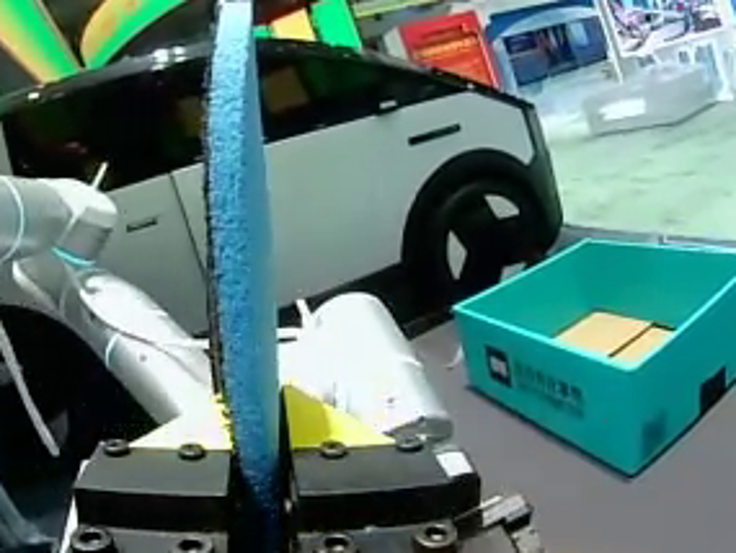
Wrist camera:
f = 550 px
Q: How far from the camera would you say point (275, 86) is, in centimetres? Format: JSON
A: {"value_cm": 262.9}
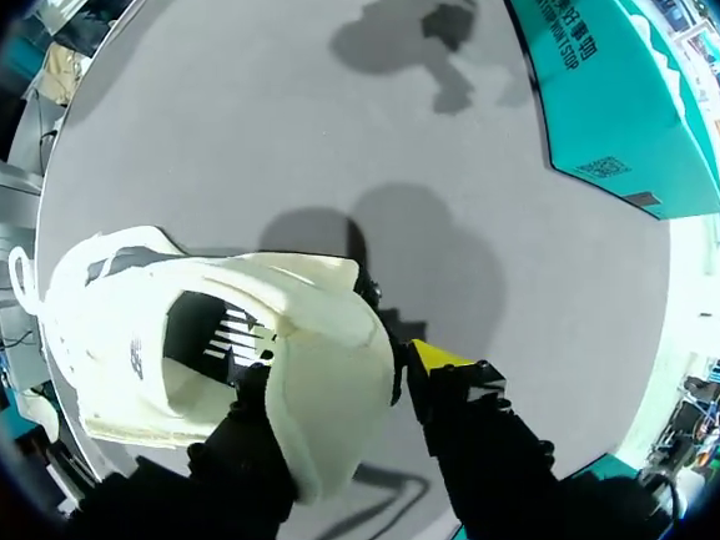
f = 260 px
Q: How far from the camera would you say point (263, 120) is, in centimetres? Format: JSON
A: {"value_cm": 16.2}
